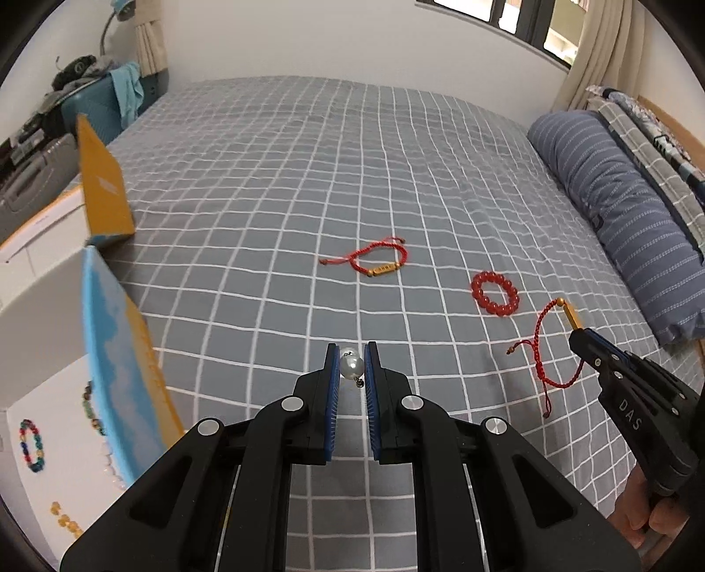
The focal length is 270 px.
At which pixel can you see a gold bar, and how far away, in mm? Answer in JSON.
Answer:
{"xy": [385, 269], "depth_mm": 320}

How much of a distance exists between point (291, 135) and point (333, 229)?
358 mm

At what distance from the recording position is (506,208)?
48.9 centimetres

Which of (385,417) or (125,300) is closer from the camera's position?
(385,417)

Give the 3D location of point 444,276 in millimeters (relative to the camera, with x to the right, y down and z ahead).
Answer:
(118, -15, 328)

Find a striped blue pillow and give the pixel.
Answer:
(626, 211)

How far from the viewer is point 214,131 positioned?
54.9 cm

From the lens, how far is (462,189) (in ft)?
1.629

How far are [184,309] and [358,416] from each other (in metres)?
0.203

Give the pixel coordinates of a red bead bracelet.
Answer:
(495, 294)

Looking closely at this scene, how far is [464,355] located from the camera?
256 millimetres

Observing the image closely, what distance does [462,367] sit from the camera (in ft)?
0.811

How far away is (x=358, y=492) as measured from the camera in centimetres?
17.4

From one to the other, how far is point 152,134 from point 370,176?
2.230ft

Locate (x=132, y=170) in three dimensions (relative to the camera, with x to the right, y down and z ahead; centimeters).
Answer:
(-50.1, -27.2, 42.7)

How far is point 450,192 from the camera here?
18.83 inches

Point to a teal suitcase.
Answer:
(95, 110)

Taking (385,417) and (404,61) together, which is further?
(404,61)

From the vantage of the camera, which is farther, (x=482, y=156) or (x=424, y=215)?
(x=482, y=156)

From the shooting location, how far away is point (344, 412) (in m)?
0.213

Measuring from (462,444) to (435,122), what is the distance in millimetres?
866
